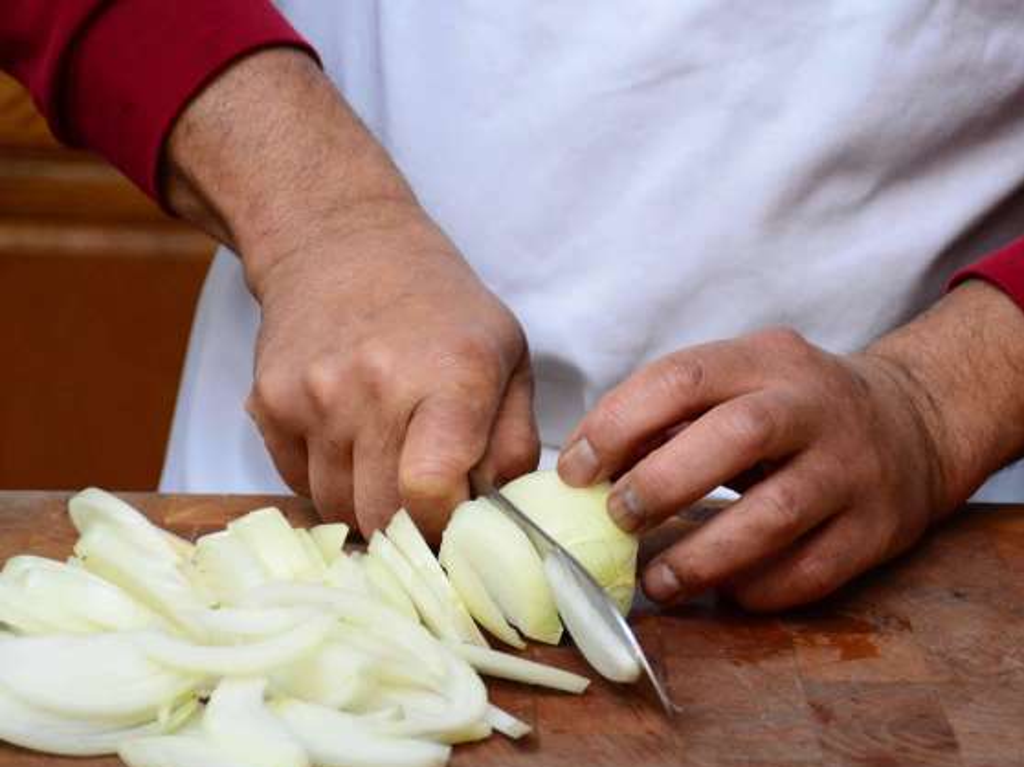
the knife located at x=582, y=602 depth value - 1.179 m
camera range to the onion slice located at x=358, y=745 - 1.082 m
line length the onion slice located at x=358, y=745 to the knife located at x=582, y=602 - 0.130 m
